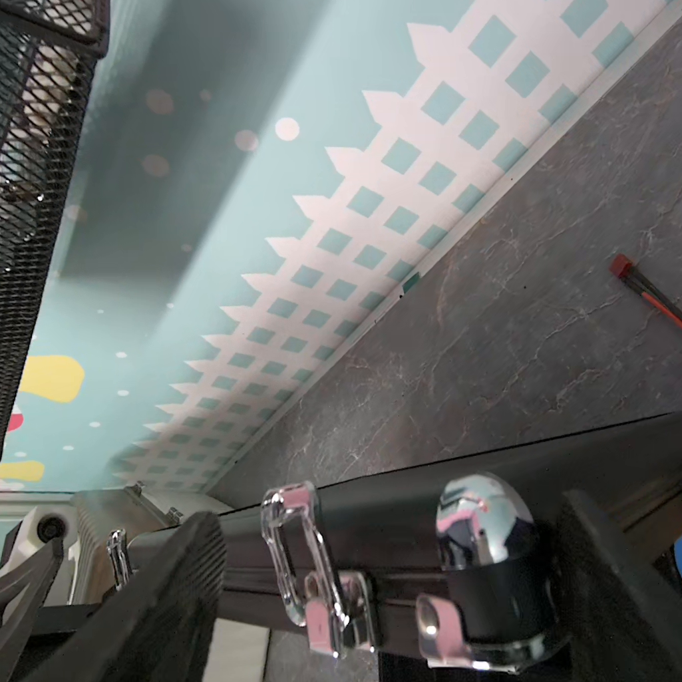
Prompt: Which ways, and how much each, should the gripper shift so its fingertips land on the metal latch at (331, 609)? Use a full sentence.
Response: My fingers reach the metal latch at (331, 609) once I move 1.3 centimeters left, 2.7 centimeters down and 0.4 centimeters forward.

